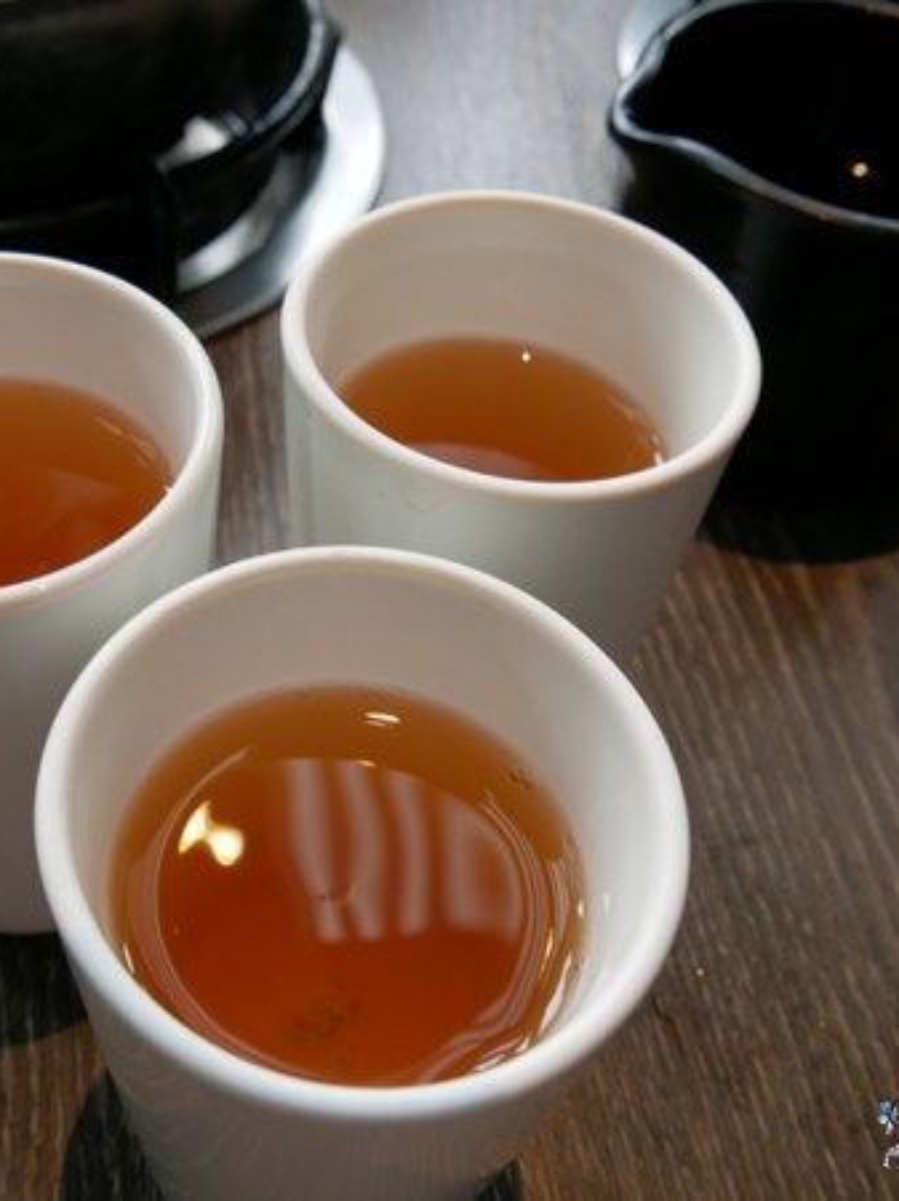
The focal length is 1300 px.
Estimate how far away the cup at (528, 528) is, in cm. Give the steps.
Edge pixels: (280, 308), (728, 467)
True size ≈ 9.0 cm
Size in the image = √((728 - 280)² + (467 - 308)²) = 475 px
Distance from the camera = focal length · true size / size in the image = 1300 · 9.0 / 475 = 24.6 cm
